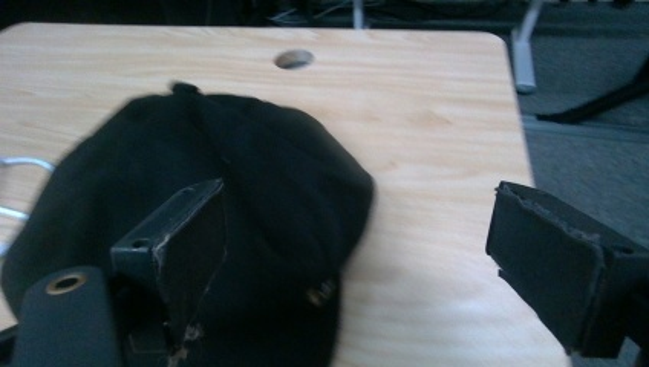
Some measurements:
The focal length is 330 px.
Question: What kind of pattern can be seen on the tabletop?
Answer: Pale wood grain

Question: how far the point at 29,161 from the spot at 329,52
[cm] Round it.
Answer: 35 centimetres.

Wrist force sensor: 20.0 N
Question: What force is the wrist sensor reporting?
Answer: The wrist sensor is reporting a force of 20.0 N.

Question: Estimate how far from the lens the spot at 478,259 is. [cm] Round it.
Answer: 22 centimetres.

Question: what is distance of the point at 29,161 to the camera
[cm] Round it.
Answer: 33 centimetres.

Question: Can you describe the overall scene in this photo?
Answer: A dark, soft cap lies on a light wooden table, with a white cable at the left edge. Two black gripper fingers reach in from the lower left and right. Beyond the table there is a grey floor with some pale metal legs.

